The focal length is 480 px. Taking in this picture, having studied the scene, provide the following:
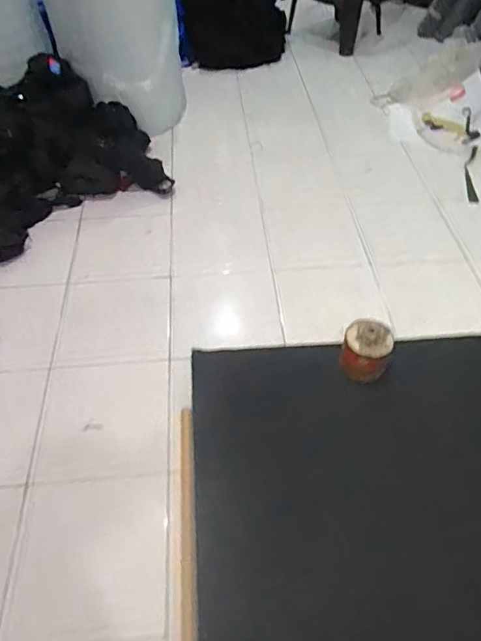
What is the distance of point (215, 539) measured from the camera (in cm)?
174.4

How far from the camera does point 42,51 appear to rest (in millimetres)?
2193

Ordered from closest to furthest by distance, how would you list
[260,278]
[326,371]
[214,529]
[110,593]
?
[110,593] < [326,371] < [214,529] < [260,278]

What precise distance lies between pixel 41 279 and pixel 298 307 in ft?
3.36

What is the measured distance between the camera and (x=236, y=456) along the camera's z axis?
171.8 centimetres

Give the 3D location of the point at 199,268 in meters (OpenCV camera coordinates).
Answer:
(-0.173, -0.216, 2.015)

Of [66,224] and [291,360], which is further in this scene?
[66,224]

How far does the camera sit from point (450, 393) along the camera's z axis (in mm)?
1704

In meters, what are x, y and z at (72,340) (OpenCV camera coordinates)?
(-0.609, 0.072, 1.744)

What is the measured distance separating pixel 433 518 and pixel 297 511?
471mm

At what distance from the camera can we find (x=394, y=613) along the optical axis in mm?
1576

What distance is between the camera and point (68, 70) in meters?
2.26

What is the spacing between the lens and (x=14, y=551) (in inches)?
50.26

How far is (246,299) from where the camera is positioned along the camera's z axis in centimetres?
191.4

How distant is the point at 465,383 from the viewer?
66.64 inches

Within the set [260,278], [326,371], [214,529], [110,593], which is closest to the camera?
[110,593]

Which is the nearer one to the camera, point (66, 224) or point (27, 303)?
point (27, 303)

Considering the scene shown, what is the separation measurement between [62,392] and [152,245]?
0.78 metres

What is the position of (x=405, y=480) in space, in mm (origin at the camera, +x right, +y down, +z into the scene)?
(590, 571, 1722)

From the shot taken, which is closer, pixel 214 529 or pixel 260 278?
pixel 214 529

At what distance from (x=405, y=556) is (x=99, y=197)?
192.9 cm

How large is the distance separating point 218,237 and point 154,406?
87.8 cm

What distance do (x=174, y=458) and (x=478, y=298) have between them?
128.5cm
